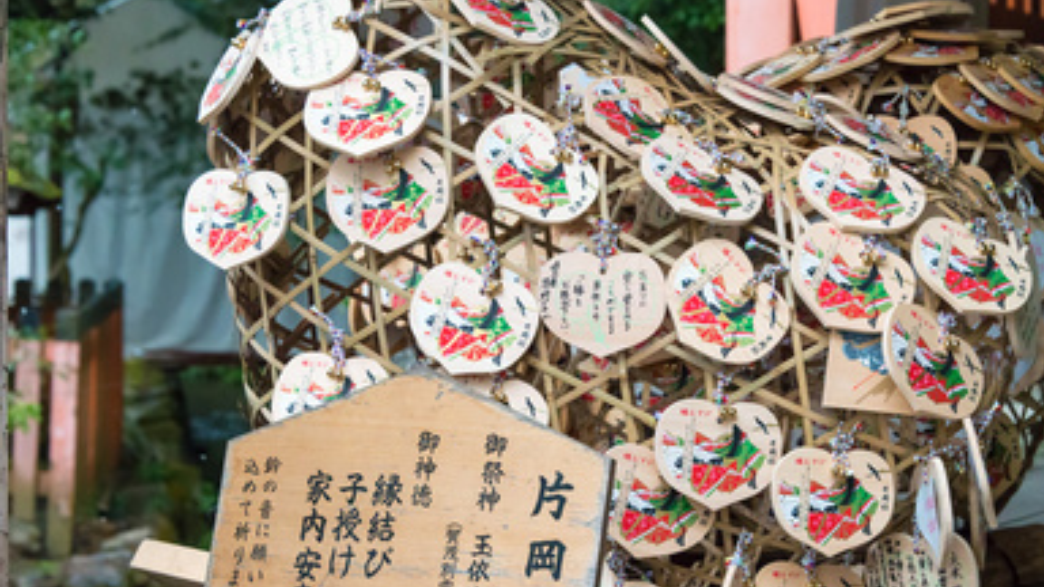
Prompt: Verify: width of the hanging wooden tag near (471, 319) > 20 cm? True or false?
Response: False

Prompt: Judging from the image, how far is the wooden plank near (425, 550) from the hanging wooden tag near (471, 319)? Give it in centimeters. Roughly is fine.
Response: 18 cm

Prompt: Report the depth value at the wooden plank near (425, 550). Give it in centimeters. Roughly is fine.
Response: 169 cm

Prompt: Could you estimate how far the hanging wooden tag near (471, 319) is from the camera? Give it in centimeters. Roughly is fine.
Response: 178 cm

